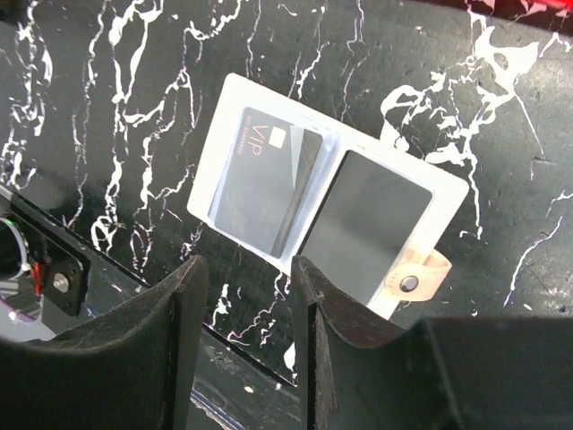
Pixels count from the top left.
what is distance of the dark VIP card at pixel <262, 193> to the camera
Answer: It's 25.7 cm away.
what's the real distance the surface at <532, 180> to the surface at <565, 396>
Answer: Roughly 19.4 cm.
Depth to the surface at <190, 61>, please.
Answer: 26.3 cm or so.
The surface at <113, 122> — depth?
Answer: The depth is 30.5 cm.
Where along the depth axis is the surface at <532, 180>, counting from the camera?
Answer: It's about 19.6 cm away.
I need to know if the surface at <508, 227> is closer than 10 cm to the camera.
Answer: no
